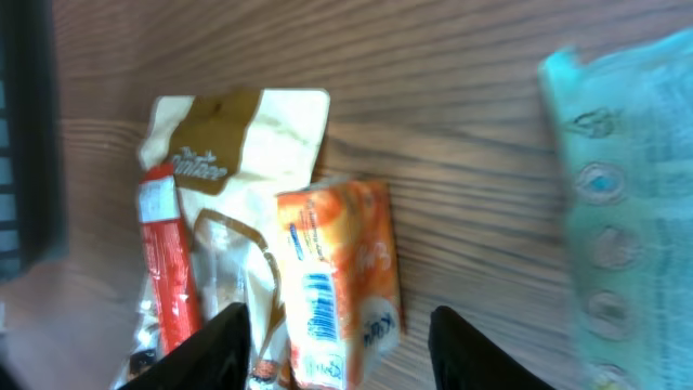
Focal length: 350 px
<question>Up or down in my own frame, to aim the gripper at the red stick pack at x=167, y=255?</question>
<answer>down</answer>
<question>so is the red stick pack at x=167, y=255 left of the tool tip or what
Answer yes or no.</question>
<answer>yes</answer>
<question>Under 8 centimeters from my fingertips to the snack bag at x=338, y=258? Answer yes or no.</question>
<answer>yes</answer>
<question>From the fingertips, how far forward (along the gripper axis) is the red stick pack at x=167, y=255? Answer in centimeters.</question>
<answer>10</answer>
